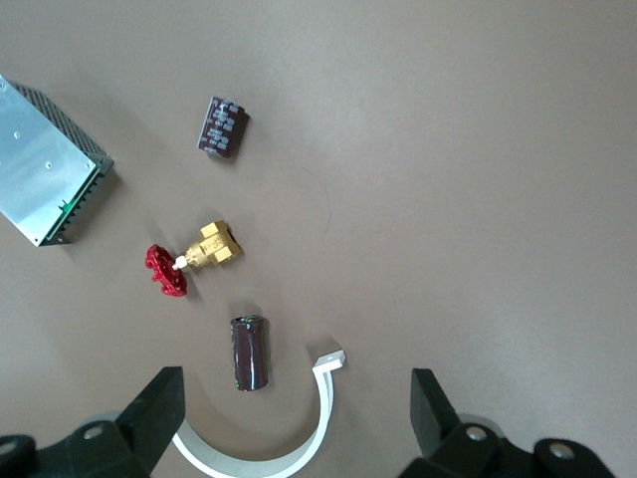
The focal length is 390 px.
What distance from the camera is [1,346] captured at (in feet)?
1.336

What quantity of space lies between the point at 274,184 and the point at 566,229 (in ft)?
0.823

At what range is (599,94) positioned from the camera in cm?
30.4

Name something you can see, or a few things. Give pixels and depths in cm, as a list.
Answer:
- red handwheel (165, 272): 33.1 cm
- finned metal power supply (45, 169): 34.2 cm
- white curved clip (325, 401): 33.1 cm
- dark brown capacitor (250, 351): 33.9 cm

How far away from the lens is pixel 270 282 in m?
0.357

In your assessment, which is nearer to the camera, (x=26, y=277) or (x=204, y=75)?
(x=204, y=75)

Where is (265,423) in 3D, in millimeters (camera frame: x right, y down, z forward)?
(-54, 173, 368)

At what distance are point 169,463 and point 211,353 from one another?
4.99 inches

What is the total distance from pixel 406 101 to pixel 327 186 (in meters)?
0.099

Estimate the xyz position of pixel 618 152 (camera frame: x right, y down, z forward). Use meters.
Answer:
(0.237, -0.072, 0.305)

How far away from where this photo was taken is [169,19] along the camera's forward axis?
354 millimetres

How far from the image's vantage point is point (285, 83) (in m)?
0.342

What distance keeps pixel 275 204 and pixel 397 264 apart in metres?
0.122

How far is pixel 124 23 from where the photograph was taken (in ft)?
1.182

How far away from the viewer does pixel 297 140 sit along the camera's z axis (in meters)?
0.344

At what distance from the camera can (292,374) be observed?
1.182 ft
